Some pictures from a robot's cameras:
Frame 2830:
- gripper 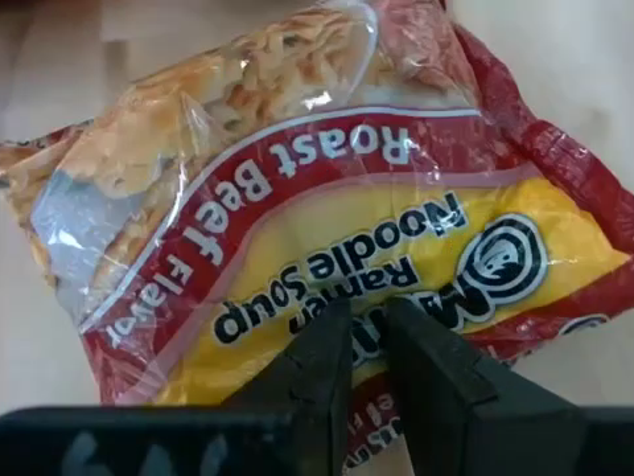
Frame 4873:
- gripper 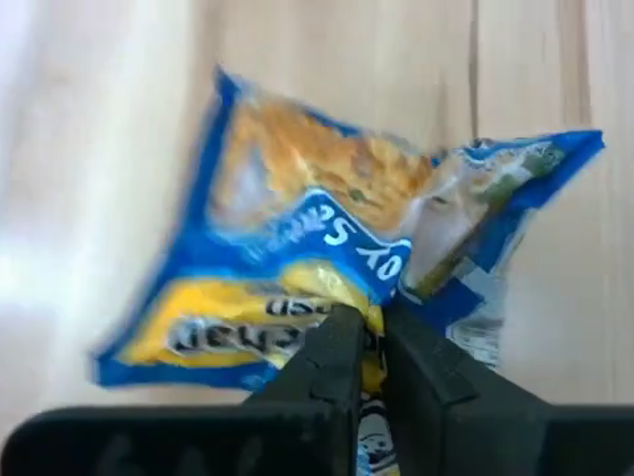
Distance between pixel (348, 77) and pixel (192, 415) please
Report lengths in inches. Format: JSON {"value_in": 6.7}
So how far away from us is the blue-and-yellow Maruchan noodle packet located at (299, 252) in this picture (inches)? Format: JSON {"value_in": 4.7}
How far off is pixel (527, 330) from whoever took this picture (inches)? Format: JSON {"value_in": 5.7}
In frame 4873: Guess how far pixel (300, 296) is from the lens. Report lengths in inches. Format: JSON {"value_in": 4.5}
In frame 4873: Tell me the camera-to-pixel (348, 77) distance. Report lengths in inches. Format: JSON {"value_in": 7.2}
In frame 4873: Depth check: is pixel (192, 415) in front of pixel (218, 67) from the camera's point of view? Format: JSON {"value": true}
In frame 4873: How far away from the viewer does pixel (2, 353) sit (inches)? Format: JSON {"value_in": 7.2}
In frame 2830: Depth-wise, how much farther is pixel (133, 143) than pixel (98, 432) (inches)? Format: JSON {"value_in": 2.4}
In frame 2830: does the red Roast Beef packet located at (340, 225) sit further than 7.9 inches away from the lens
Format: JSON {"value": false}
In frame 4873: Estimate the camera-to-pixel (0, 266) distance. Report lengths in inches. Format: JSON {"value_in": 7.6}
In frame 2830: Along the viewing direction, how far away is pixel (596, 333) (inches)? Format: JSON {"value_in": 4.4}
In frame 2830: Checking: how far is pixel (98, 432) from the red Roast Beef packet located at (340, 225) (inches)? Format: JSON {"value_in": 2.6}
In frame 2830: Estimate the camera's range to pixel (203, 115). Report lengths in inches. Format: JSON {"value_in": 3.8}
